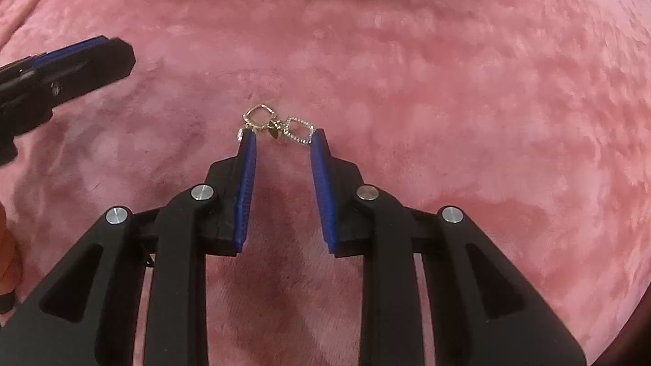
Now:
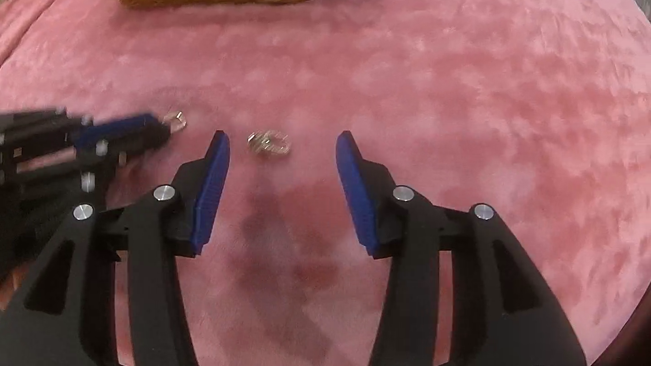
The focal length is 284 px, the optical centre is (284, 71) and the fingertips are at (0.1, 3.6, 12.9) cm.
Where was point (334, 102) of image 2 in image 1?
[456, 98]
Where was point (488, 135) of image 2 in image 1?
[581, 142]
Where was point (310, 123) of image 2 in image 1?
[436, 120]
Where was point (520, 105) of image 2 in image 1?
[599, 114]
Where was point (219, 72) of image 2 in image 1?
[314, 53]
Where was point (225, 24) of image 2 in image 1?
out of view
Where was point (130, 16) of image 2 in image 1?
out of view
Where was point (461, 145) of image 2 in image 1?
[566, 150]
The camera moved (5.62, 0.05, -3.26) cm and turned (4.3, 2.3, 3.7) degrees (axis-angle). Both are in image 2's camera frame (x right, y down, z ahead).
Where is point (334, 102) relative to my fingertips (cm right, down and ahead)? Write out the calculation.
In image 1: (456, 98)
Lens distortion: too large to triangulate
Estimated depth ≈ 16.0 cm
Right of the camera = (x − centre x) × depth ÷ focal length = (334 − 284) × 16.0 ÷ 284 = 2.8 cm
Down from the camera = (y − centre y) × depth ÷ focal length = (102 − 71) × 16.0 ÷ 284 = 1.7 cm
From the fingertips = (right, down, depth) − fingertips = (2.8, 1.7, 16.0) − (0.1, 3.6, 12.9) = (2.7, -1.9, 3.1) cm
Would the fingertips close on that exact spot? no
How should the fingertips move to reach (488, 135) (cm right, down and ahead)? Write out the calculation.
In image 1: (581, 142)
Lens distortion: too large to triangulate
Estimated depth ≈ 12.4 cm
Right of the camera ≈ 11.3 cm
Down from the camera ≈ 3.6 cm
From the fingertips = (right, down, depth) − fingertips = (11.3, 3.6, 12.4) − (0.1, 3.6, 12.9) = (11.2, 0.0, -0.5) cm
Would the fingertips close on that exact spot? no
